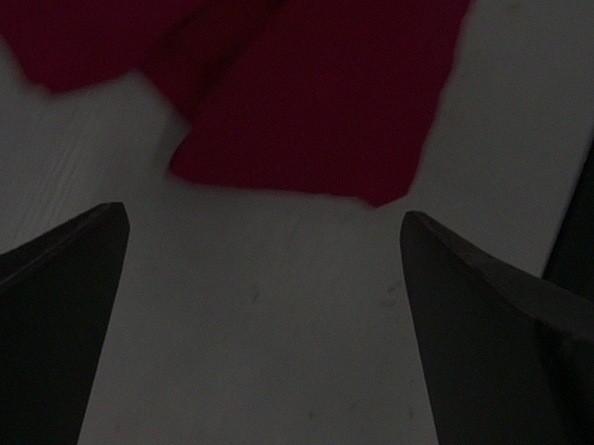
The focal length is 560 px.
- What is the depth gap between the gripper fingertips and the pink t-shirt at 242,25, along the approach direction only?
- 0.210 m
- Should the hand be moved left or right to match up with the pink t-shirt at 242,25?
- left
